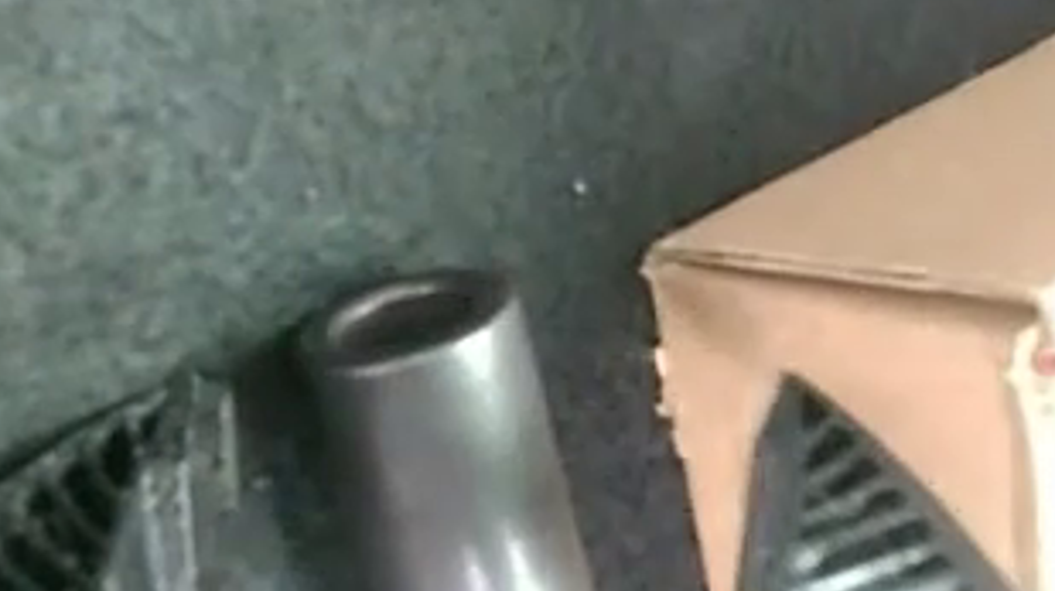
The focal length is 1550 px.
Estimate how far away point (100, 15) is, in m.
0.12
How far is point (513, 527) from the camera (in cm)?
13.0
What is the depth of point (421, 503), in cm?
12.8
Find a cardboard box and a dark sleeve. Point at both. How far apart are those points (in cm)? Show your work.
Cardboard box: pixel (1012, 220), depth ≈ 14.9 cm
Dark sleeve: pixel (462, 524), depth ≈ 12.9 cm
Difference across the image ≈ 6.0 cm
Depth difference = 14.9 - 12.9 = 2.0 cm
Distance = sqrt(difference across the image^2 + depth difference^2) = sqrt(6.0^2 + 2.0^2) = 6.3 cm
